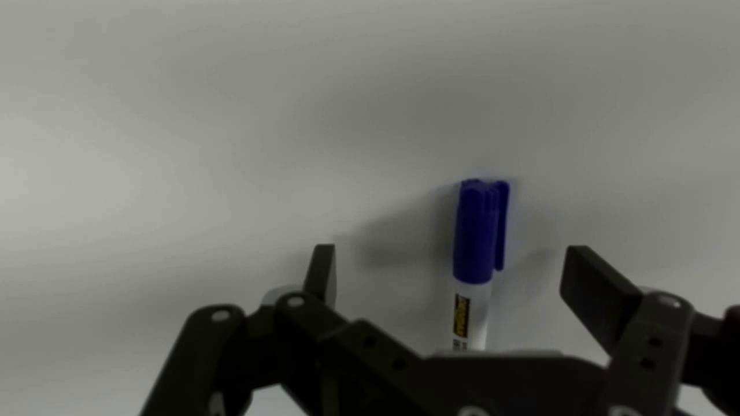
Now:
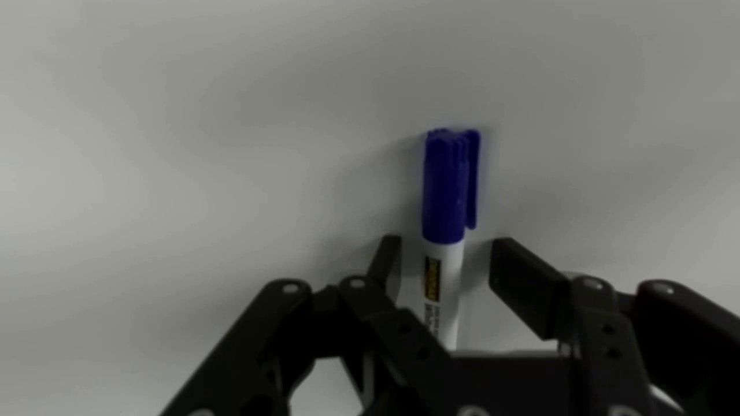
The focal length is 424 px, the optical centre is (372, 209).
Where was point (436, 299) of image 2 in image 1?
[464, 335]
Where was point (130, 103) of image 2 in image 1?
[201, 148]
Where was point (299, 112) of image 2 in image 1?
[347, 161]
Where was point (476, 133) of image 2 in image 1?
[506, 184]
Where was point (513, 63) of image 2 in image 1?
[540, 125]
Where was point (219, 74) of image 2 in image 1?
[280, 127]
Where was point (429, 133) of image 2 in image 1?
[462, 182]
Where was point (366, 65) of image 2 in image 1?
[409, 122]
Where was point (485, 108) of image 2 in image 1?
[514, 163]
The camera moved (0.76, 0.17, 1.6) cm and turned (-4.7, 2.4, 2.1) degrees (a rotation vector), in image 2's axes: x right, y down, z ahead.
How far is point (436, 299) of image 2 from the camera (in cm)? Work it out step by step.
Same point in image 1: (464, 335)
Lens distortion: small
Without the rotation = (464, 335) rotated by (4.7, -2.4, -2.1) degrees = (448, 294)
Shift in x = 448 - 436 = 12 px
Pixels from centre = 448 - 372 = 76 px
Depth = (focal length * move right - pixels from centre * move ahead) / shift = (424 * 0.76 - 76 * 1.6) / 12 = (322.24 - 121.6) / 12 = 200.64 / 12 = 16.7 cm
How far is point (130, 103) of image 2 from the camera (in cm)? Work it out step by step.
Same point in image 1: (201, 148)
Lens distortion: small
Without the rotation = (201, 148) rotated by (4.7, -2.4, -2.1) degrees = (174, 117)
Shift in x = 174 - 130 = 44 px
Pixels from centre = 174 - 372 = -198 px
Depth = (focal length * move right - pixels from centre * move ahead) / shift = (424 * 0.76 - (-198) * 1.6) / 44 = (322.24 - (-316.8)) / 44 = 639.04 / 44 = 14.5 cm
